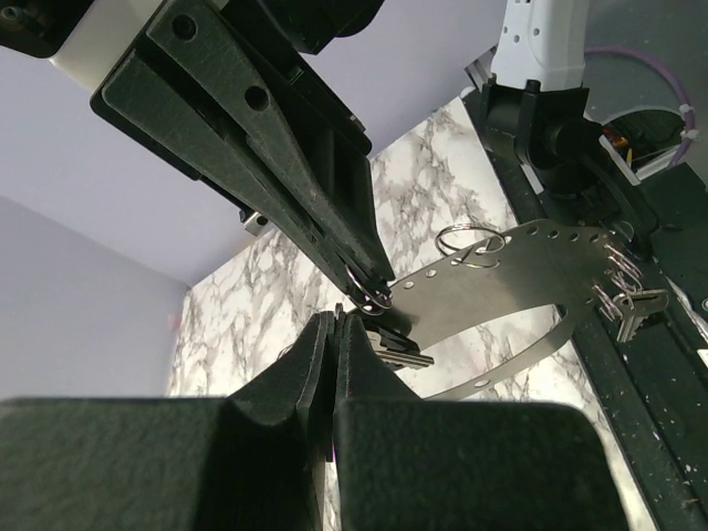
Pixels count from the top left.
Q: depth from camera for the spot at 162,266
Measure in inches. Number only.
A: 37.3
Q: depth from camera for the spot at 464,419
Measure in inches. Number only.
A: 1.3
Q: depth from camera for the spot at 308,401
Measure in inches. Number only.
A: 3.1
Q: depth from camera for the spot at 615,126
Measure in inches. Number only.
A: 18.7
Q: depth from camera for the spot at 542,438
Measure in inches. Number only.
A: 1.3
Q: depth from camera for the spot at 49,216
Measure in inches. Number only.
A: 31.9
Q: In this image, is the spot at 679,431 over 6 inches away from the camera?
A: Yes
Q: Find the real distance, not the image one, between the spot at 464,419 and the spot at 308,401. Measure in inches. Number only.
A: 2.0
